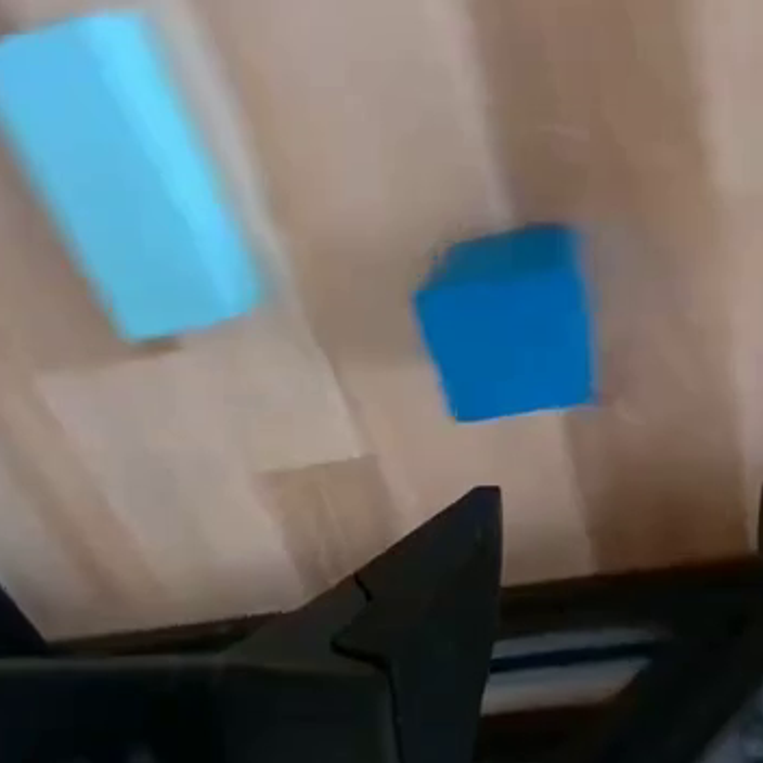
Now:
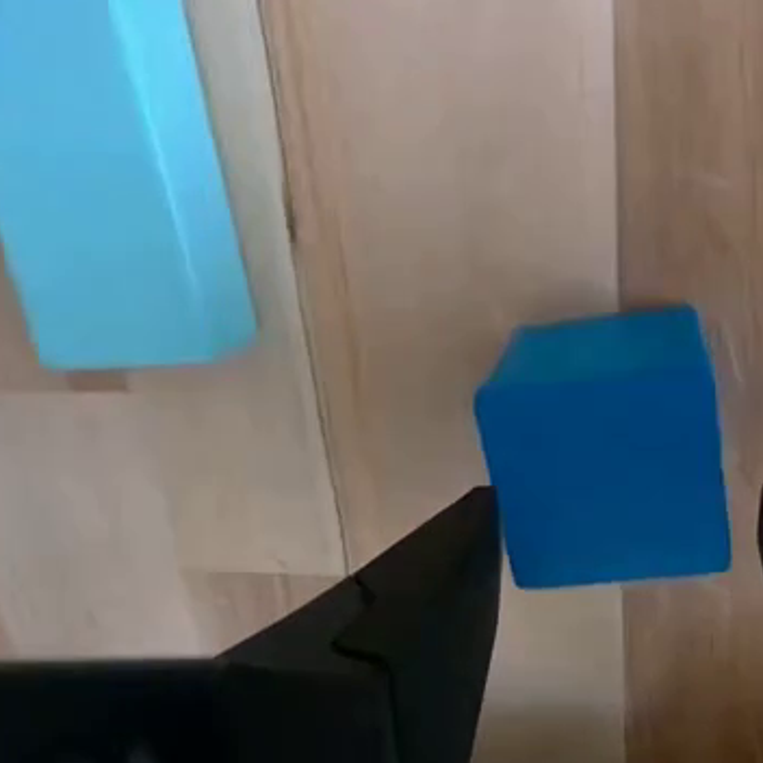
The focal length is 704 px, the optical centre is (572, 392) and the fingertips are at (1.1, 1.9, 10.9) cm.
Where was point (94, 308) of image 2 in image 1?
[153, 293]
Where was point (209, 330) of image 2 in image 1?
[230, 294]
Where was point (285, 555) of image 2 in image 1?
[316, 450]
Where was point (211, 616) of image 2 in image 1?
[277, 504]
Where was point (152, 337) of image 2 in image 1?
[195, 305]
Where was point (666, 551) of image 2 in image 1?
[558, 389]
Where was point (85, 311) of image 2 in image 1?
[148, 295]
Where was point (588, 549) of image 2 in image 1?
[512, 387]
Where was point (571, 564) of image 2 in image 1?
[496, 403]
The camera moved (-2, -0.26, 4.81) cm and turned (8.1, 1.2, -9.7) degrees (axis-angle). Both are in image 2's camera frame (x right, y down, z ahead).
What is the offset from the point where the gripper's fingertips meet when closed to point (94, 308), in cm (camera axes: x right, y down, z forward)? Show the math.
Same point in image 1: (153, 293)
Lens distortion: small
With the camera's turn undone = (153, 293) rotated by (-8.1, -1.2, 9.7) degrees = (154, 322)
Disparity in x = 154 - 94 = 60 px
Pixels from centre = 154 - 572 = -418 px
Depth = (focal length · move right - pixels from centre · move ahead) / disparity = (704 · (-2) - (-418) · 4.81) / 60 = (-1408 - (-2010.58)) / 60 = 602.58 / 60 = 10.0 cm
Right of the camera = (x - centre x) · depth / focal length = (94 - 572) · 10.0 / 704 = -6.8 cm
Down from the camera = (y - centre y) · depth / focal length = (308 - 392) · 10.0 / 704 = -1.2 cm
From the fingertips = (right, down, depth) - fingertips = (-6.8, -1.2, 10.0) - (1.1, 1.9, 10.9) = (-7.9, -3.1, -0.9) cm
Is that point where the fingertips would close? no
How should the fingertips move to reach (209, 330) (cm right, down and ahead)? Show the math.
Same point in image 1: (230, 294)
Lens distortion: small
With the camera's turn undone = (230, 294) rotated by (-8.1, -1.2, 9.7) degrees = (230, 336)
Disparity in x = 230 - 209 = 21 px
Pixels from centre = 230 - 572 = -342 px
Depth = (focal length · move right - pixels from centre · move ahead) / disparity = (704 · (-2) - (-342) · 4.81) / 21 = (-1408 - (-1645.02)) / 21 = 237.02 / 21 = 11.3 cm
Right of the camera = (x - centre x) · depth / focal length = (209 - 572) · 11.3 / 704 = -5.8 cm
Down from the camera = (y - centre y) · depth / focal length = (330 - 392) · 11.3 / 704 = -1.0 cm
From the fingertips = (right, down, depth) - fingertips = (-5.8, -1.0, 11.3) - (1.1, 1.9, 10.9) = (-6.9, -2.9, 0.4) cm
Is that point where the fingertips would close? no
